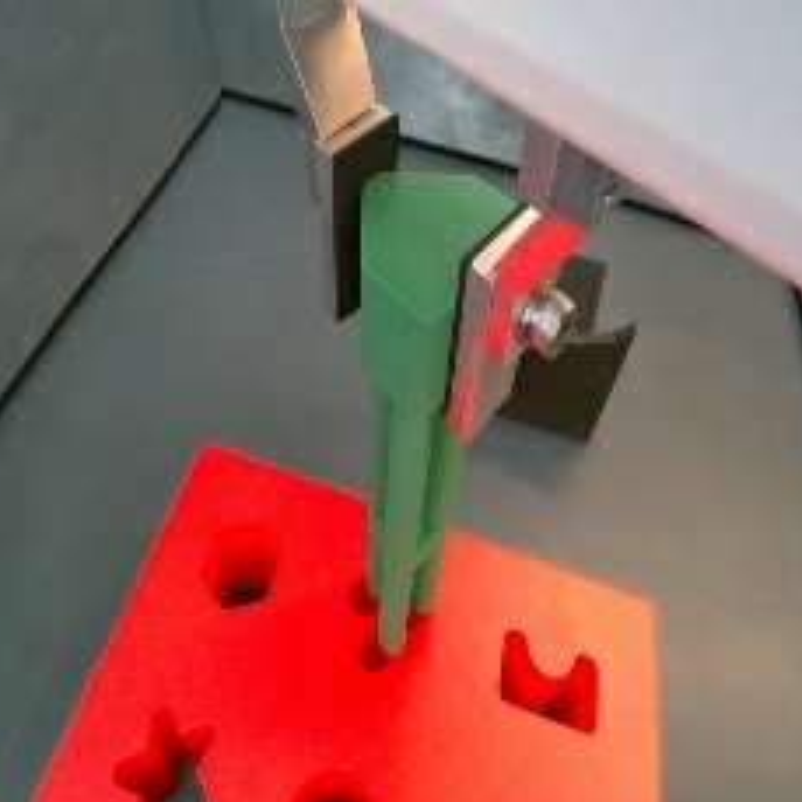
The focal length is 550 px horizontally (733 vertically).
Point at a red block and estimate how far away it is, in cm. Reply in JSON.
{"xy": [513, 747], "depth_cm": 21.9}
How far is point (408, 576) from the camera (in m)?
0.18
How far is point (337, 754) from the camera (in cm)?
21.3
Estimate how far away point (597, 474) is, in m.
0.35
